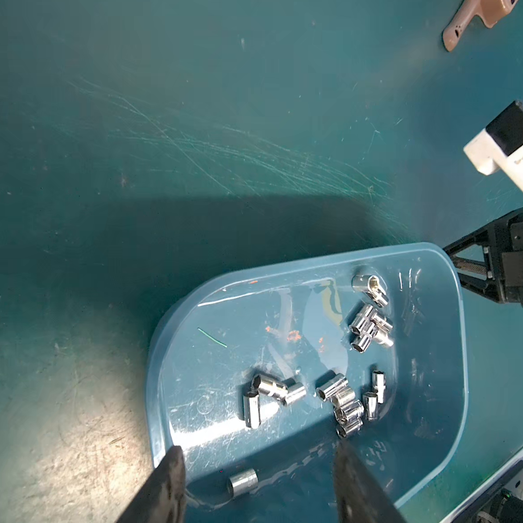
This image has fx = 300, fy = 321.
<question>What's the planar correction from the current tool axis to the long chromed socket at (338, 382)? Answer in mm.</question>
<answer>The in-plane displacement from the gripper axis to the long chromed socket at (338, 382) amounts to 64mm to the right and 106mm down.</answer>
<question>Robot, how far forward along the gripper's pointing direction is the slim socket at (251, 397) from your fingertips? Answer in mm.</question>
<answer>The fingertips would come level with the slim socket at (251, 397) after a forward move of 84mm.</answer>
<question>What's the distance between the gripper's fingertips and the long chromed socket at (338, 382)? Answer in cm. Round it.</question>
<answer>From the end effector fingertips to the long chromed socket at (338, 382) it is 17cm.</answer>
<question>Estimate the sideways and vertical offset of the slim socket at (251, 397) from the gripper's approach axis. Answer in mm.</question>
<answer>The sideways and vertical offset from the gripper's axis to the slim socket at (251, 397) is 7mm to the left and 80mm down.</answer>
